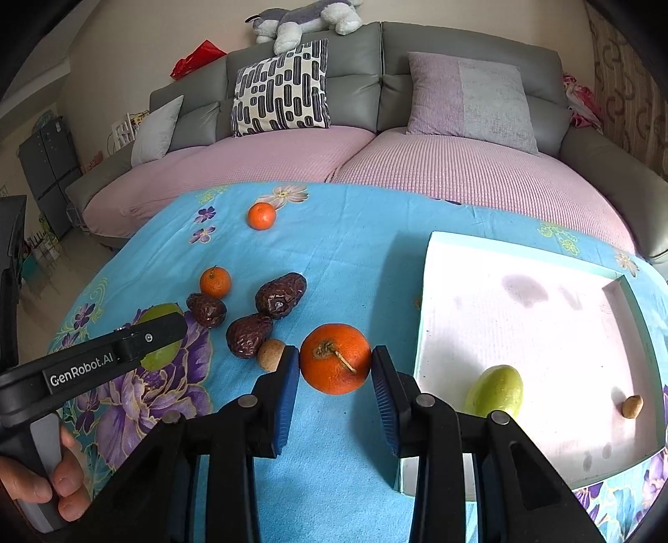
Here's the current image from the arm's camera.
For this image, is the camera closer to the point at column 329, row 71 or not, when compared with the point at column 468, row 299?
No.
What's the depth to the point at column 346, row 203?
0.337 m.
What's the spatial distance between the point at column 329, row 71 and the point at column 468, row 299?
0.987 m.
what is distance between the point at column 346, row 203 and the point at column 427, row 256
0.168 m.
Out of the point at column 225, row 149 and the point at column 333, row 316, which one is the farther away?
The point at column 225, row 149.
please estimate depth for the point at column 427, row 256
0.209 m.
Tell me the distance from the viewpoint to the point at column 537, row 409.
0.128 m.
